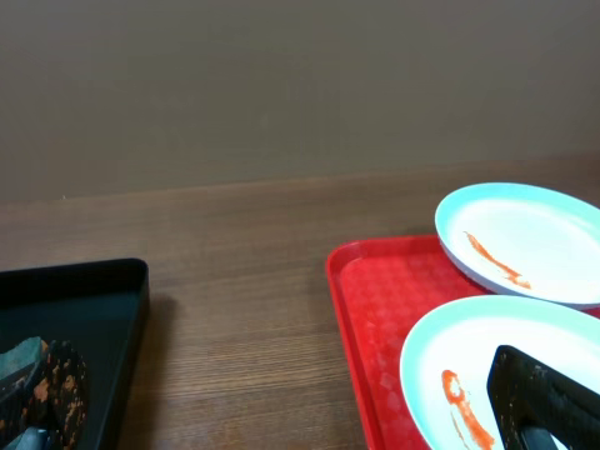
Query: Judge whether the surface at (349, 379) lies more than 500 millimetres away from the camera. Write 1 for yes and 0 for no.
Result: 0
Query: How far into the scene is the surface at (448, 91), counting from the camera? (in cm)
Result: 57.8 centimetres
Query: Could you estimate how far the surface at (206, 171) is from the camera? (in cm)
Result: 58.5 centimetres
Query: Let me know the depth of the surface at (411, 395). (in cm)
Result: 26.8 centimetres
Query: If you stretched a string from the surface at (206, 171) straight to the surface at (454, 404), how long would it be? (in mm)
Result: 439 millimetres
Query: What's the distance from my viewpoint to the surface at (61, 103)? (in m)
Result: 0.507 metres
